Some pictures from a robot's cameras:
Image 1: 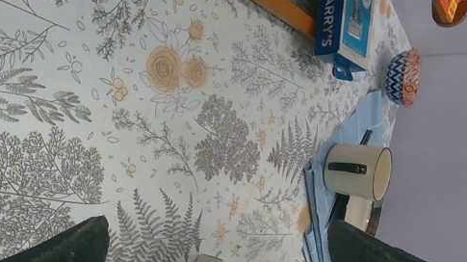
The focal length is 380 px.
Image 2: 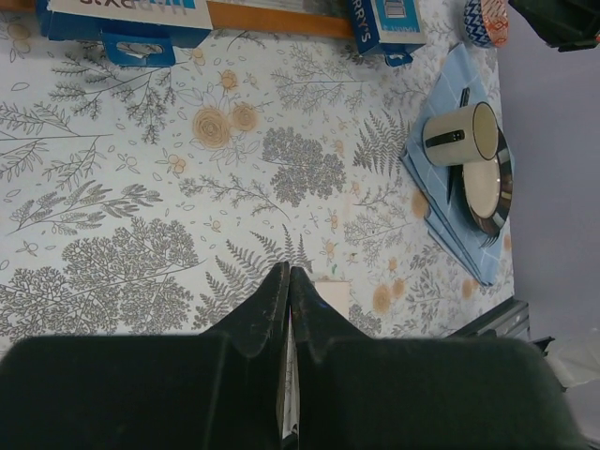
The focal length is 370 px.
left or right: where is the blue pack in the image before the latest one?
right

